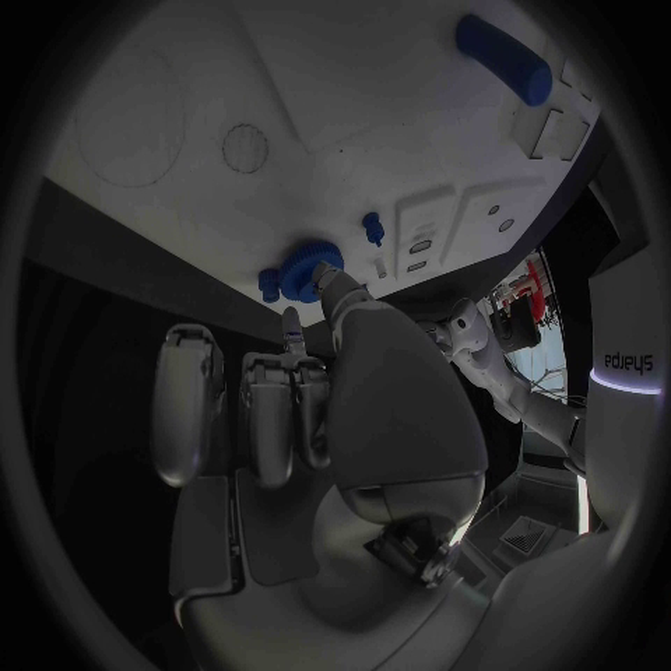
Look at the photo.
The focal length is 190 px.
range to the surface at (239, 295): 19.5 centimetres.
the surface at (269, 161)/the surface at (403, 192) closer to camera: The surface at (269, 161).
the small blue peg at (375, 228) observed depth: 13.2 centimetres.
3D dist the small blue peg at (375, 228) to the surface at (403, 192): 3.2 centimetres.
